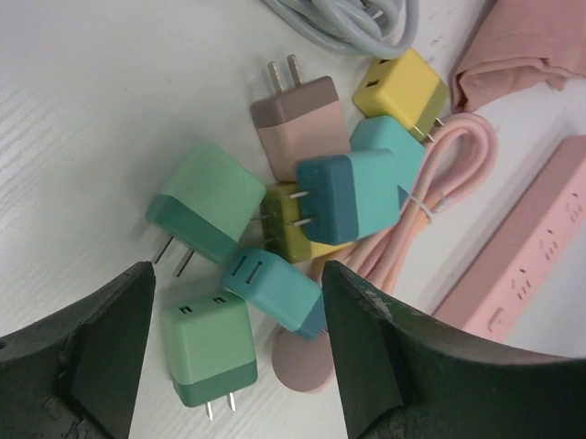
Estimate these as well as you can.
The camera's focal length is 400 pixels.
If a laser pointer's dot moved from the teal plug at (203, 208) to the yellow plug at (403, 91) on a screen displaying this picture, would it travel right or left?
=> right
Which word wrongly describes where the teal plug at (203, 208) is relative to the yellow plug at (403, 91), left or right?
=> right
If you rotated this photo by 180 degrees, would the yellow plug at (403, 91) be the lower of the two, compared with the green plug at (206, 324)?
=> yes
